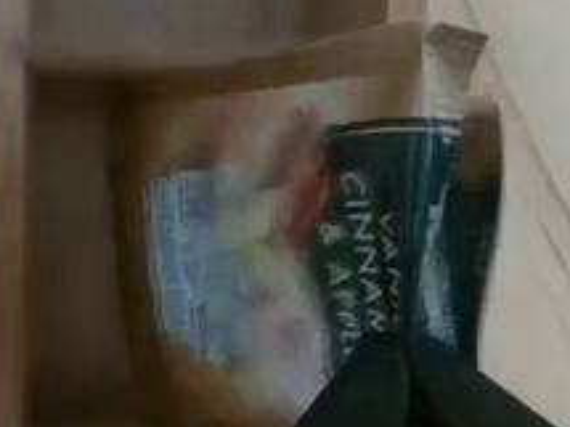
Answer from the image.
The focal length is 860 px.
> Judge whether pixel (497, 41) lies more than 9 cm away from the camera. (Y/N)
Y
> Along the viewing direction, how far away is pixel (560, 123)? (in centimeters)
22.6 cm
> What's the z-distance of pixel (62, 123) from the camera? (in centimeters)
18.2 cm
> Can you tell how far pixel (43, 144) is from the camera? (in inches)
7.1 in
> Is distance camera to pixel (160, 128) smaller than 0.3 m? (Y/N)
Y
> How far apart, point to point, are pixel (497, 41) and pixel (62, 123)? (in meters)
0.110 m
